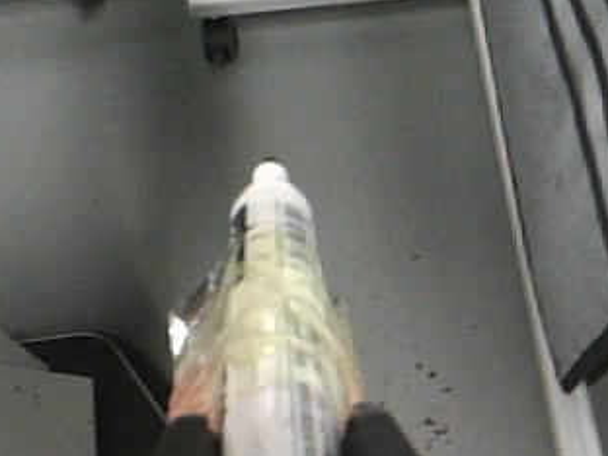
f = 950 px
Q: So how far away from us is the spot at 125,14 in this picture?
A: 51.7 inches
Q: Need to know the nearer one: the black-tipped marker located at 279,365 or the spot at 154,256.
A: the black-tipped marker located at 279,365
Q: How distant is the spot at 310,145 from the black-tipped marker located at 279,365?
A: 43.8 inches
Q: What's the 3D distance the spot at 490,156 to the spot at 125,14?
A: 21.0 inches
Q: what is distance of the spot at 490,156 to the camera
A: 47.4 inches
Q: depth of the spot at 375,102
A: 49.0 inches
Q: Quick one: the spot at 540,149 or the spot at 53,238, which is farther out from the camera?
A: the spot at 53,238
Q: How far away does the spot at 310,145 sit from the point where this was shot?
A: 48.2 inches
